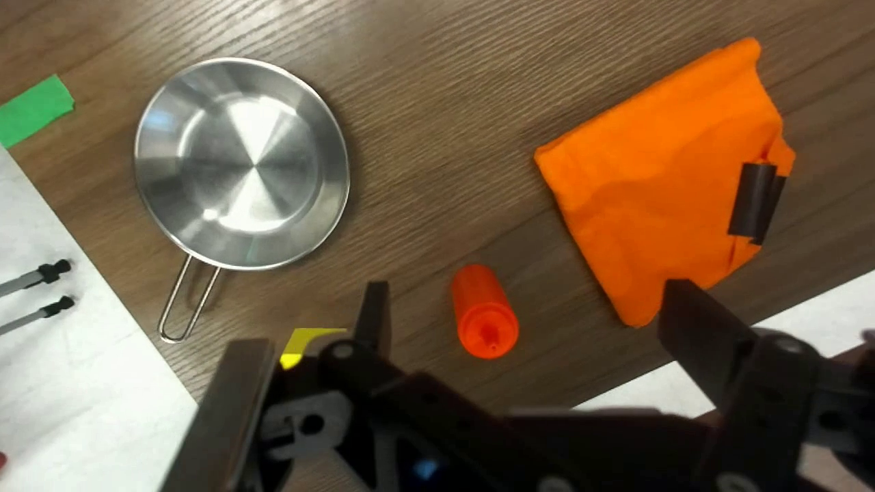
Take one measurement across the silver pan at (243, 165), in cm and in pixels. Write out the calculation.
True size: about 13.5 cm
Edges: (147, 206), (349, 175)
Apparent size = sqrt((349 - 147)^2 + (206 - 175)^2) = 204 px
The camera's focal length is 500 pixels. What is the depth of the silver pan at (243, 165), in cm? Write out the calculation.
Depth = focal length * true size / apparent size = 500 * 13.5 / 204 = 33.1 cm
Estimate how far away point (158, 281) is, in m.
0.367
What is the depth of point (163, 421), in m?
1.163
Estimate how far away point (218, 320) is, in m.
0.378
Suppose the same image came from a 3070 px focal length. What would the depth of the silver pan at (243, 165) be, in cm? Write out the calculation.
Depth = focal length * true size / apparent size = 3070 * 13.5 / 204 = 203.2 cm
